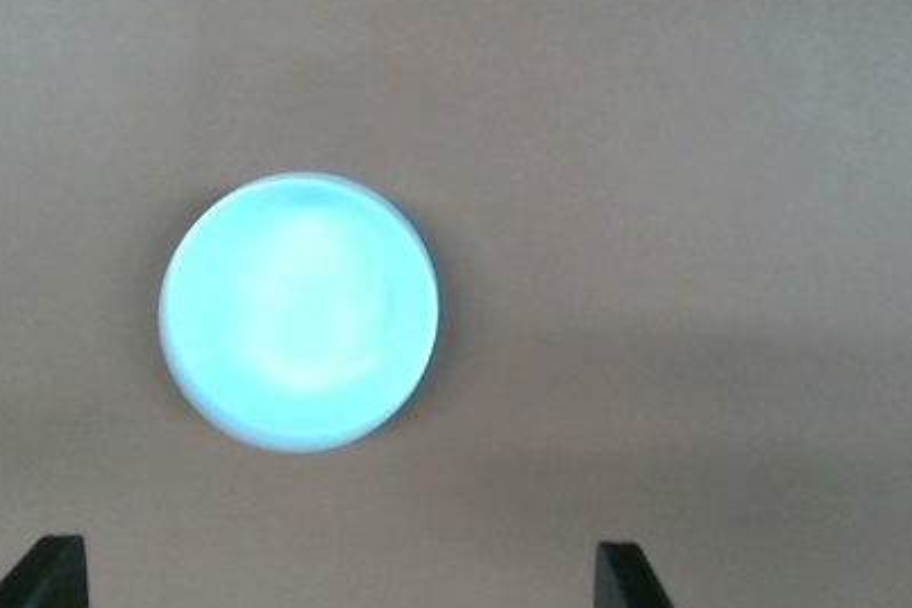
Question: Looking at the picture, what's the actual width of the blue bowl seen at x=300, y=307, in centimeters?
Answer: approx. 12.4 cm

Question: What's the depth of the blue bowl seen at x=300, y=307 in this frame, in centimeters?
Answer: approx. 41.5 cm

